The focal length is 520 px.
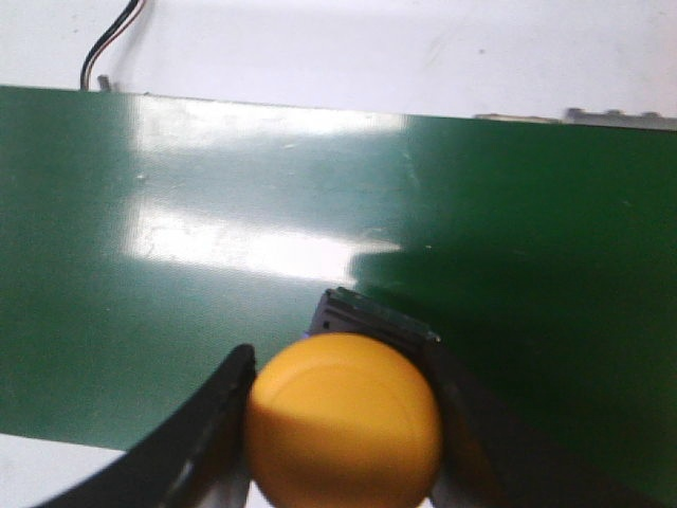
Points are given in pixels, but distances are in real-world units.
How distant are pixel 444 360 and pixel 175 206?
15.0 centimetres

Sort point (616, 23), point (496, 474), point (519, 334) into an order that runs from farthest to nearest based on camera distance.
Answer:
point (616, 23) → point (519, 334) → point (496, 474)

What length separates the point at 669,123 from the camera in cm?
19.6

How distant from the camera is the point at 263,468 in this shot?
9.0 centimetres

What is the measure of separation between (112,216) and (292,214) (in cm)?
7.7

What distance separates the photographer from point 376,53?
0.922 feet

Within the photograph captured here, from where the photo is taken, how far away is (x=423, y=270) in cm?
20.5

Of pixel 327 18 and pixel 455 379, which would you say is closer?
pixel 455 379

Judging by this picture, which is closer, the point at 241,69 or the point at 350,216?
the point at 350,216

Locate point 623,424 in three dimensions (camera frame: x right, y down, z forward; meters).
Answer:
(0.106, 0.068, 0.194)

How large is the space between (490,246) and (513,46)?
13.0 centimetres

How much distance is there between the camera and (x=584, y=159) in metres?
0.199

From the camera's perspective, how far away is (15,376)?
0.223 m

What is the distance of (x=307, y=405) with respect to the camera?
0.294 feet

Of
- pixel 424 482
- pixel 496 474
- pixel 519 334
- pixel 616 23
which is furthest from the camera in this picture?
pixel 616 23

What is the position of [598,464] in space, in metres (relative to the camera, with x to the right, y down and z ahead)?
(0.097, 0.082, 0.194)

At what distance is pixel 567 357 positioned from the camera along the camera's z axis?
197mm

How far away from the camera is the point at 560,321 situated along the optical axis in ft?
0.649

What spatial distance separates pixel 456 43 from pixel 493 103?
0.037 metres

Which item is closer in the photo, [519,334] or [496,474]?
[496,474]

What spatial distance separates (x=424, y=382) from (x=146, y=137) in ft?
0.559

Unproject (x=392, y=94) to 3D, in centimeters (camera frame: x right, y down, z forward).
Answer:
(3.1, -7.8, 27.9)

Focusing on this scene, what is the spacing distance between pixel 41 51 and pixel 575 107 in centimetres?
29.7
